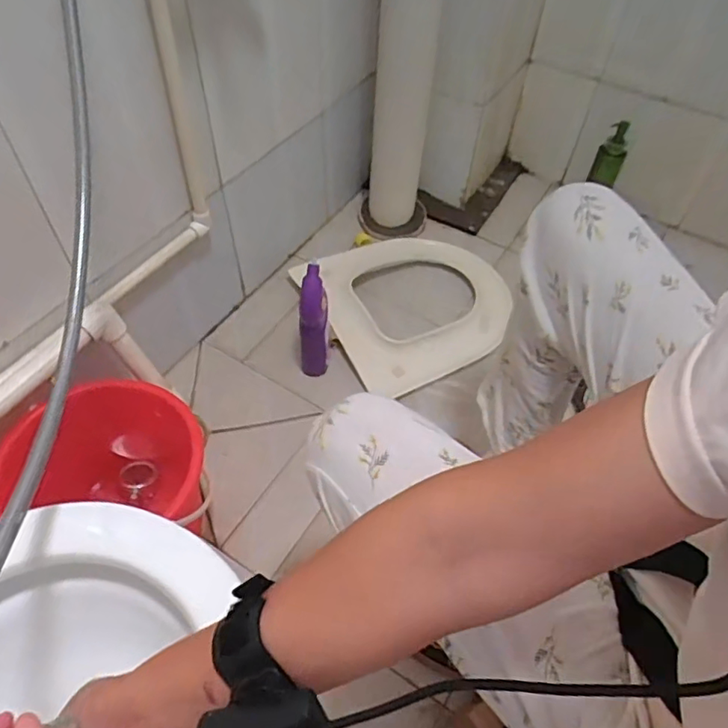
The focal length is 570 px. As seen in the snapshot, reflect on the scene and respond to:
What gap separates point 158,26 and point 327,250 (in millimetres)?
718

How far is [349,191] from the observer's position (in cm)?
146.5

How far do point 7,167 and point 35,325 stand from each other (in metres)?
0.22

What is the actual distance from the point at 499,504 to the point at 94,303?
72.3 centimetres

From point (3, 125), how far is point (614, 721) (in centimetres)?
78.7

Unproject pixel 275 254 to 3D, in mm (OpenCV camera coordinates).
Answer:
(-209, -259, 1339)

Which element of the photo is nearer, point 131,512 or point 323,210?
point 131,512

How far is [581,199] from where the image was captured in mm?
634

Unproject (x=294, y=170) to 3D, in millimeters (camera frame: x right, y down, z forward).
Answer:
(-146, -409, 1200)

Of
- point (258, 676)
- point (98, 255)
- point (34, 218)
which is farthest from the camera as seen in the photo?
point (98, 255)

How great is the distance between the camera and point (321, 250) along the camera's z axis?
1.37 metres

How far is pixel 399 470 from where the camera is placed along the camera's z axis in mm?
452

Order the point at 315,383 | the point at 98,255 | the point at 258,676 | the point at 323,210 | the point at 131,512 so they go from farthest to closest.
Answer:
the point at 323,210 → the point at 315,383 → the point at 98,255 → the point at 131,512 → the point at 258,676

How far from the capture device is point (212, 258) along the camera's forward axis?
3.462ft

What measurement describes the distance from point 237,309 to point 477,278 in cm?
54.9

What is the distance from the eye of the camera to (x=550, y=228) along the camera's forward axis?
63.5 cm

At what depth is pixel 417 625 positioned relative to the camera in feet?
0.98

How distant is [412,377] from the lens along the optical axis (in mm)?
1115

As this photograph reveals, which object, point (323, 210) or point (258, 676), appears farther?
point (323, 210)

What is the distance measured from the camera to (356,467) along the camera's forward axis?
1.494 ft

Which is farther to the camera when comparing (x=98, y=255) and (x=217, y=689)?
(x=98, y=255)

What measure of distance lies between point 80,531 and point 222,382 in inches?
24.72

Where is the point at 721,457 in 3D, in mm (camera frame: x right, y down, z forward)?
(140, 37, 222)
